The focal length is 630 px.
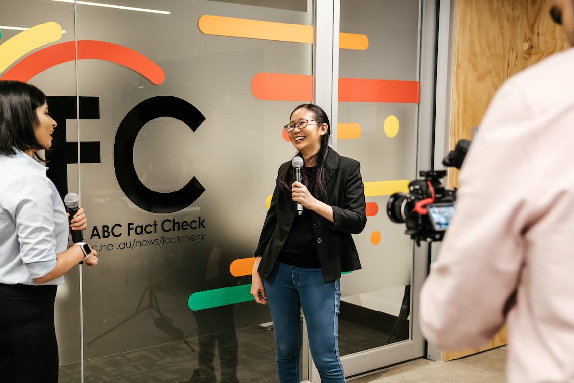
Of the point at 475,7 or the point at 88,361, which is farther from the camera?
the point at 475,7

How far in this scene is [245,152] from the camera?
3.66 meters

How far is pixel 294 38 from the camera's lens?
3.84 m

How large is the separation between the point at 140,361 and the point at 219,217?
2.91ft

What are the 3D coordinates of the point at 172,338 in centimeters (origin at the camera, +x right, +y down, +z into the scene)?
(-62, 80, 338)

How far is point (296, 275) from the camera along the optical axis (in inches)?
125

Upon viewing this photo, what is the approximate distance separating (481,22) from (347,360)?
8.87 ft

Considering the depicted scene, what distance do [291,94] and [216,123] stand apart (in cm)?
58

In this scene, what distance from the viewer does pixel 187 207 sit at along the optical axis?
3393 millimetres

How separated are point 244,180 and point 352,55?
122 centimetres

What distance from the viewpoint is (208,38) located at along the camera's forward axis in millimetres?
3438

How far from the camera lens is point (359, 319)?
4.44 meters

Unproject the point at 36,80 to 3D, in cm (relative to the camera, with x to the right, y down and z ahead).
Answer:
(-115, -51, 286)

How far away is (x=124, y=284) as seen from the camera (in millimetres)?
3181

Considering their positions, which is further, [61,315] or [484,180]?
[61,315]

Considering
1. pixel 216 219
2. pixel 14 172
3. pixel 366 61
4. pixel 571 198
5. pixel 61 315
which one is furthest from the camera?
pixel 366 61

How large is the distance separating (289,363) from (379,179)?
1.64 metres

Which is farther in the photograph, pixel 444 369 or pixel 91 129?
pixel 444 369

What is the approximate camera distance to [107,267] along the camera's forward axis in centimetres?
312

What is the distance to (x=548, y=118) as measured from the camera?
0.97 metres

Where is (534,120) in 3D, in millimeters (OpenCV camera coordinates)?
(379, -108, 975)

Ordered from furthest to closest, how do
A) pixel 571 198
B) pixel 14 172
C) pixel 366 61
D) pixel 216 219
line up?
pixel 366 61
pixel 216 219
pixel 14 172
pixel 571 198

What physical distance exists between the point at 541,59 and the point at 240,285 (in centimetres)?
324
